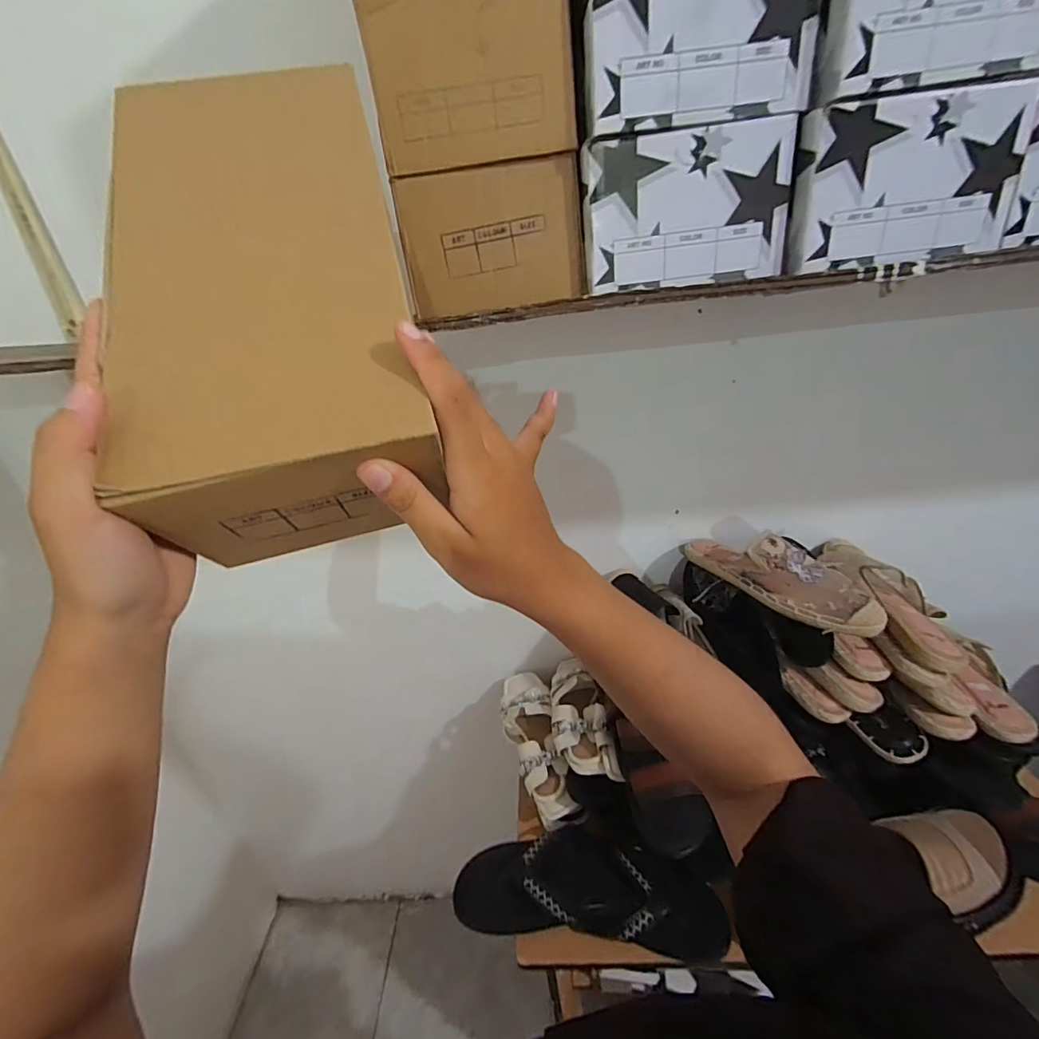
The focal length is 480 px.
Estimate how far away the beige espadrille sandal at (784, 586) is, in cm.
67.1
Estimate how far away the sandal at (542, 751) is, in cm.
81.2
